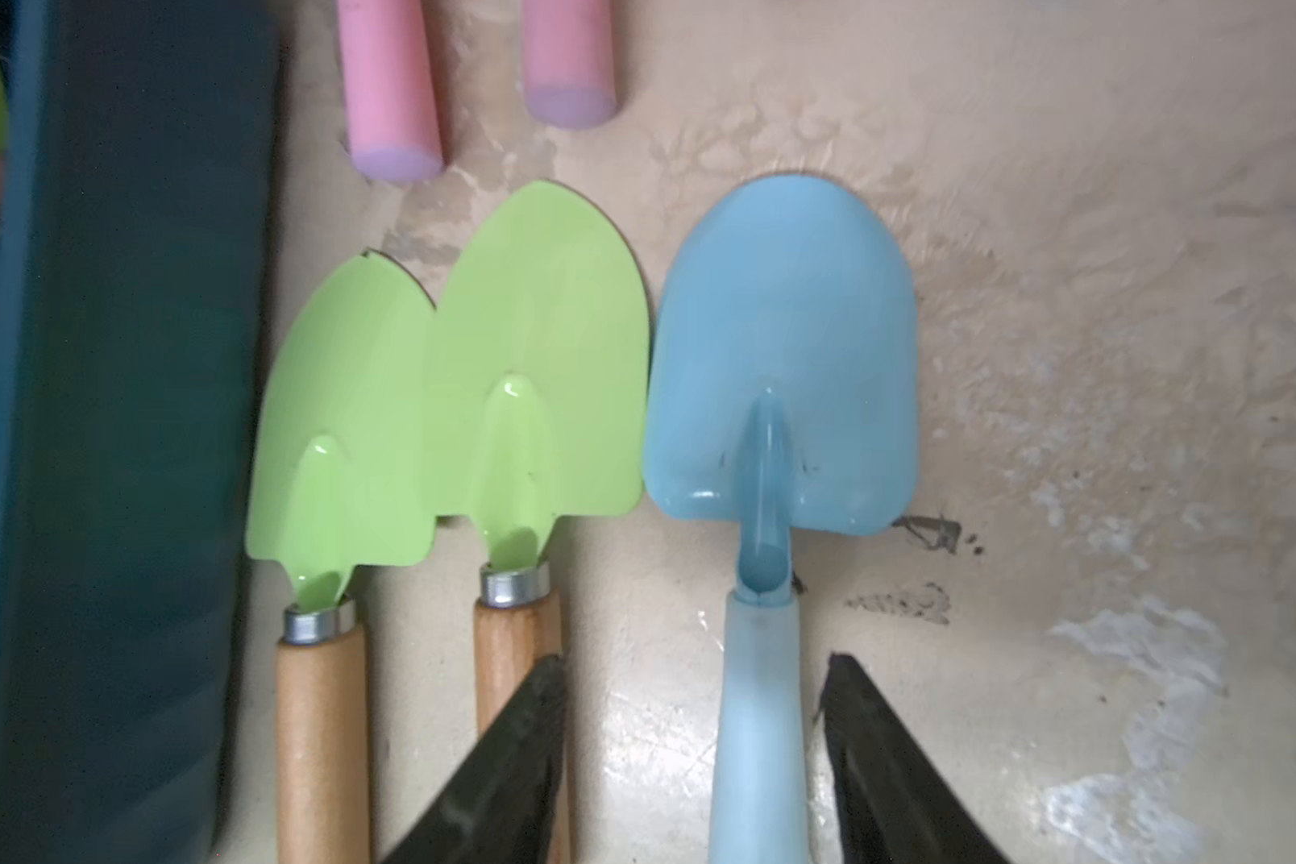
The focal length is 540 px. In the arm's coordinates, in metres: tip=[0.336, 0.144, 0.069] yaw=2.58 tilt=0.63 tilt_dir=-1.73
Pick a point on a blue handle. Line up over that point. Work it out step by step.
Blue handle: pixel (757, 745)
Going straight down, the gripper lands at: (736, 639)
Offset right in the image ≈ 0.004 m
Offset up in the image ≈ -0.023 m
Image right, in the arm's axes = (cos(yaw), sin(yaw)) = (cos(2.58), sin(2.58)) = (-0.846, 0.533)
Image up, in the arm's axes = (-sin(yaw), cos(yaw)) = (-0.533, -0.846)
Move = offset right × image right + offset up × image up = 0.004 × (-0.846, 0.533) + (-0.023) × (-0.533, -0.846) = (0.009, 0.022) m
Goal = tip + move = (0.336, 0.144) + (0.009, 0.022) = (0.345, 0.166) m
Distance to move = √(0.009² + 0.022²) = 0.024 m
Lined up to begin with (within 0.02 m)? 0.024 ≥ 0.02, so no
